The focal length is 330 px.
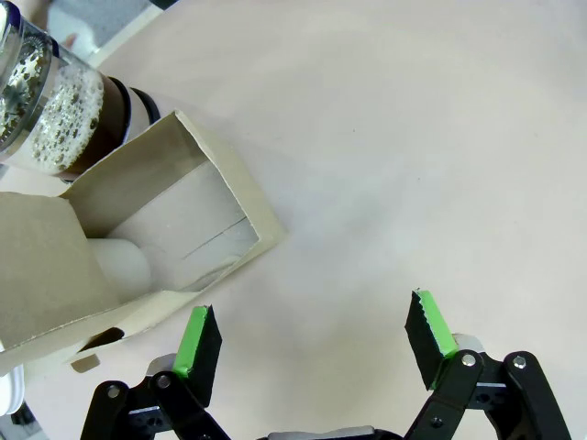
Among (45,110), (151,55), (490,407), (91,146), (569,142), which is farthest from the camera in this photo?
(151,55)

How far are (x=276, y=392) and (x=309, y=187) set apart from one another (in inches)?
6.19

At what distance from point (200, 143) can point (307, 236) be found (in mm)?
108

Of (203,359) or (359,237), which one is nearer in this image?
(203,359)

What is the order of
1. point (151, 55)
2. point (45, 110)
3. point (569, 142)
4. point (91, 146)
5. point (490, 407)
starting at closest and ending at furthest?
point (490, 407)
point (45, 110)
point (91, 146)
point (569, 142)
point (151, 55)

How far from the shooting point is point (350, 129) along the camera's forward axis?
0.24 m

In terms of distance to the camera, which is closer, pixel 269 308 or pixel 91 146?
pixel 91 146

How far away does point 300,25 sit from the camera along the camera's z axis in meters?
0.25

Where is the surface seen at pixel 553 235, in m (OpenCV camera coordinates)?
(0.209, 0.008, 0.210)

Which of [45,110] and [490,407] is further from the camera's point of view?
[45,110]

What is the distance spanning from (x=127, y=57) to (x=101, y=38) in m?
0.06

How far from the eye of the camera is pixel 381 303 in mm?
227

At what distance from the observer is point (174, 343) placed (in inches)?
9.67

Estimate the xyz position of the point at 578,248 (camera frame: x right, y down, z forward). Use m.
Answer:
(0.238, 0.020, 0.205)

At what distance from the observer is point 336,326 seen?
23.0 cm

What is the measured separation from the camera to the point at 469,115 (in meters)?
0.23

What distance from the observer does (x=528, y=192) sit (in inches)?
8.47

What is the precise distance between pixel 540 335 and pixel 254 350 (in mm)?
231

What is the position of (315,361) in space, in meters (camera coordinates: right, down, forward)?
(0.016, 0.100, 0.230)

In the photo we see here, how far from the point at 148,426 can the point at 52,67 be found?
0.614 feet

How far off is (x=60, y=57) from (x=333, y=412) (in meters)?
0.31

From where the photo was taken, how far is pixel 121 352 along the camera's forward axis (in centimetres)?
25.2

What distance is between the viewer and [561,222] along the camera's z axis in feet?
0.69
